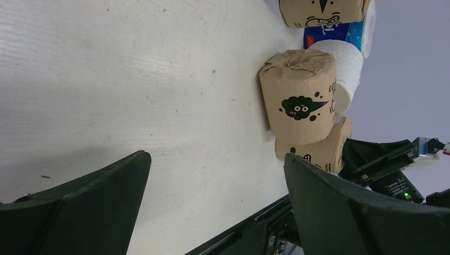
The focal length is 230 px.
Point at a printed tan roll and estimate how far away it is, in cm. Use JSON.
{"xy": [297, 74], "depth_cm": 30.1}
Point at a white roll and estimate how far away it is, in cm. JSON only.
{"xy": [347, 55], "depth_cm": 40.7}
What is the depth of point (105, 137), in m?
0.179
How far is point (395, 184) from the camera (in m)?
0.371
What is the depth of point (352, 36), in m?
0.414
